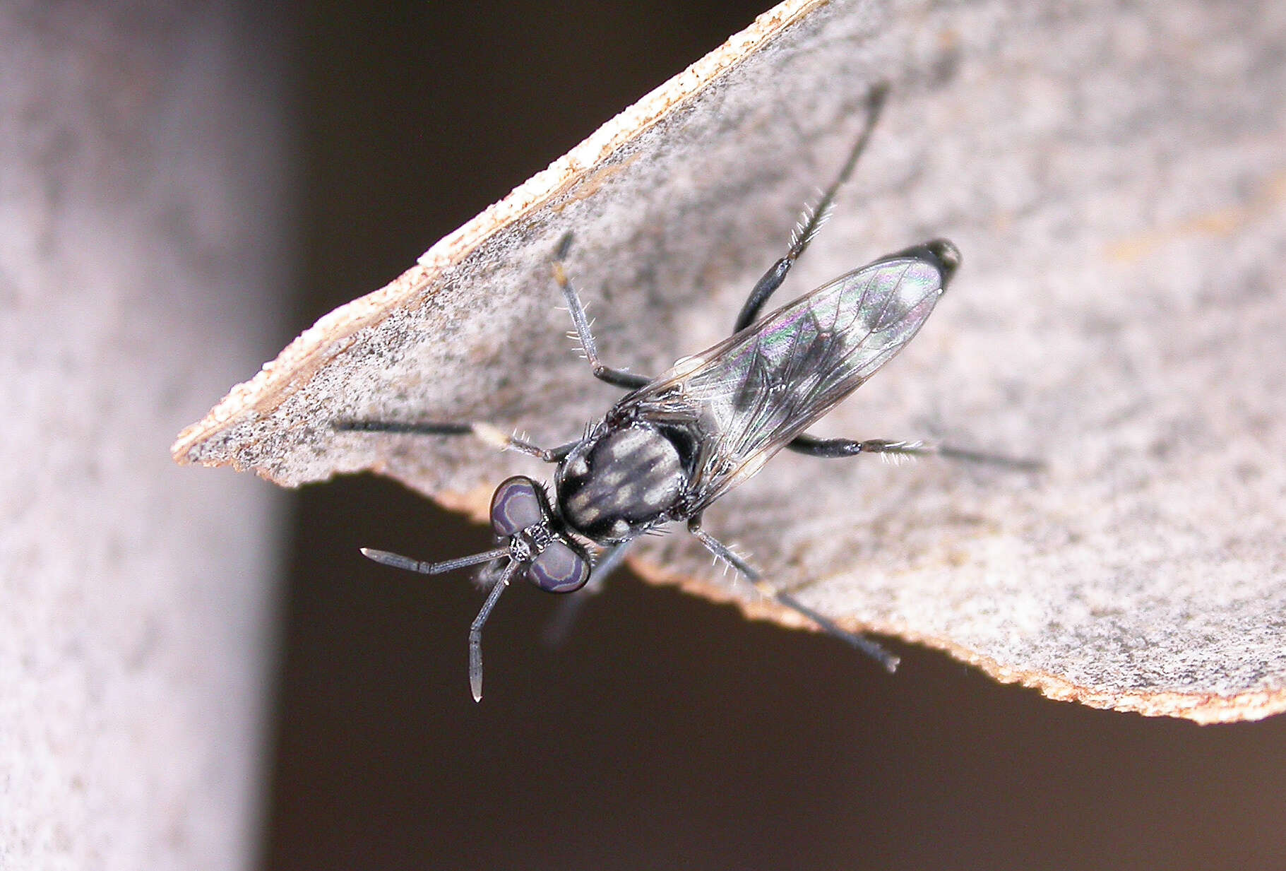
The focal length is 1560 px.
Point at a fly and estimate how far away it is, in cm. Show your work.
Position in the image: (701, 424)
Edge pixels: (408, 569), (958, 255)
Size in pixels = sqrt((958 - 408)**2 + (569 - 255)**2) = 633 px
Actual size ~ 1.0 cm
Distance from the camera = focal length * actual size / size in pixels = 1560 * 1.0 / 633 = 2.5 cm
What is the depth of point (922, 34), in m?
0.023
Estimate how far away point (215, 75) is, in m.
0.024
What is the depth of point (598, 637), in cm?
2.7
